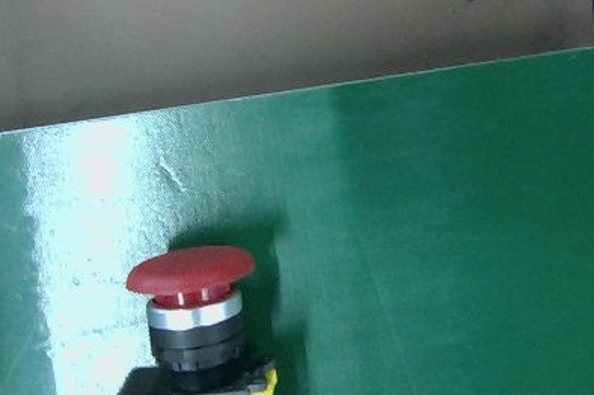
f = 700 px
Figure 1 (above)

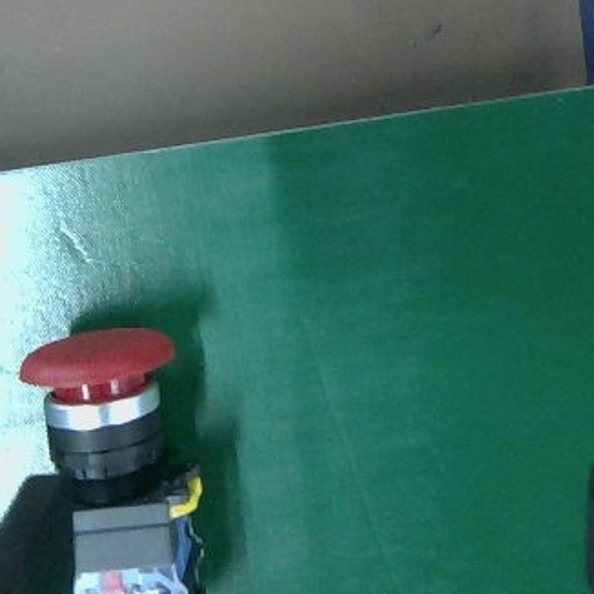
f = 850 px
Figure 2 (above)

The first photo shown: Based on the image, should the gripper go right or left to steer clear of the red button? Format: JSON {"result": "right"}
